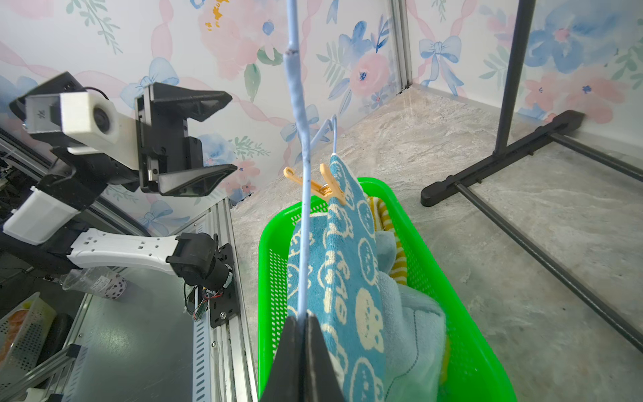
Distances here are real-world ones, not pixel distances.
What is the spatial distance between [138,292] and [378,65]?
0.990 metres

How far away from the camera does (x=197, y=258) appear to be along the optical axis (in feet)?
1.451

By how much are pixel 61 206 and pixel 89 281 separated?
0.479 meters

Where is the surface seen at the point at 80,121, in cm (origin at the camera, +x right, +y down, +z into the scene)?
(-16.5, -5.4, 16.3)

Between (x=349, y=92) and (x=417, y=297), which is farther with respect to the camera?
(x=349, y=92)

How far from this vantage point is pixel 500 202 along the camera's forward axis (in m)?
0.396

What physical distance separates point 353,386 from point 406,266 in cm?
25.2

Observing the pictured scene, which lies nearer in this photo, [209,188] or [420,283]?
[209,188]

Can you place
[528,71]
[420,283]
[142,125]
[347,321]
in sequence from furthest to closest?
[528,71] → [420,283] → [142,125] → [347,321]

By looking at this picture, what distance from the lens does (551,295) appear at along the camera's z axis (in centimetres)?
29.9

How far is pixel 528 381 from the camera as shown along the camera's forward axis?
0.861 ft

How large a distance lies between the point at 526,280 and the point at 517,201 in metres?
0.134

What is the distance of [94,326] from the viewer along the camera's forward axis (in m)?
0.652

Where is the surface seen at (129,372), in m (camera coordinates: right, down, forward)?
(-0.395, 0.354, 0.500)

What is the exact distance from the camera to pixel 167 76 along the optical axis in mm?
551

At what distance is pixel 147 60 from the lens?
52.0 centimetres

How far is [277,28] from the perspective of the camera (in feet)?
1.901
